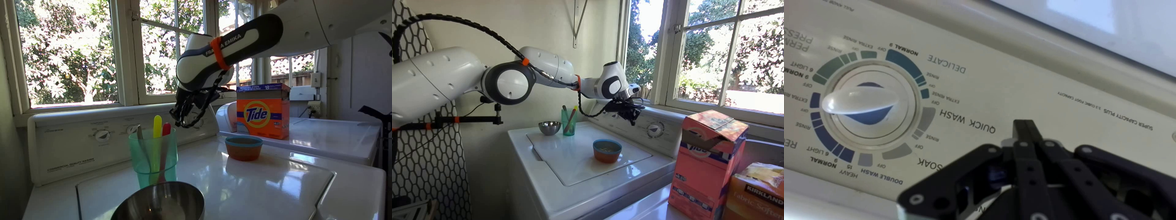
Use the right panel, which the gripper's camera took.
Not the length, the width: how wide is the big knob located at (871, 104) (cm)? 1.8 centimetres wide.
